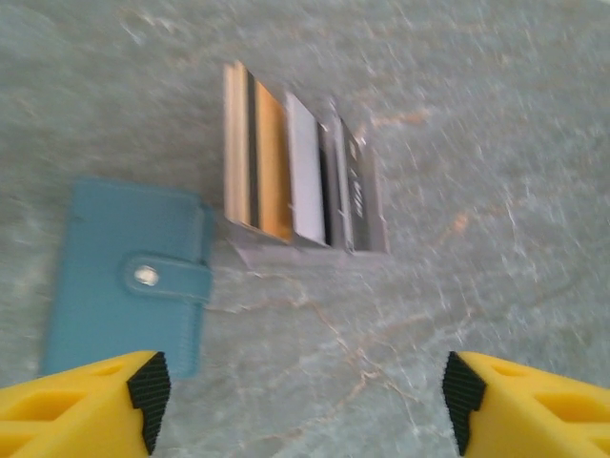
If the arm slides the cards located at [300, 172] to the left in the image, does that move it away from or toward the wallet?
toward

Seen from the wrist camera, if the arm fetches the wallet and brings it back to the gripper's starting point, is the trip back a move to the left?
no

